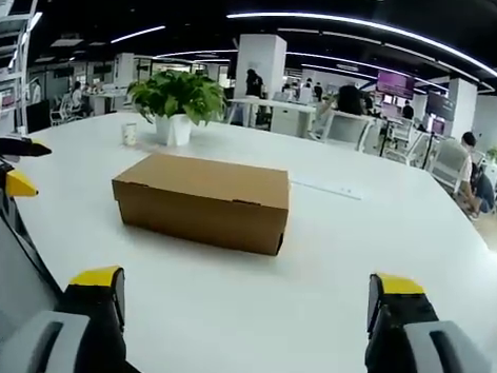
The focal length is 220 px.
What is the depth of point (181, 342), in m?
0.181
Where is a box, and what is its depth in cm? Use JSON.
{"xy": [231, 205], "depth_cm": 31.1}
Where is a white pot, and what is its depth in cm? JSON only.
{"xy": [172, 129], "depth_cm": 80.7}
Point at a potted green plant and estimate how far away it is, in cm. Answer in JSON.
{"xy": [181, 98], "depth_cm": 77.1}
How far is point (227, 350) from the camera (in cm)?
18.1
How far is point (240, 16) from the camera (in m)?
3.643
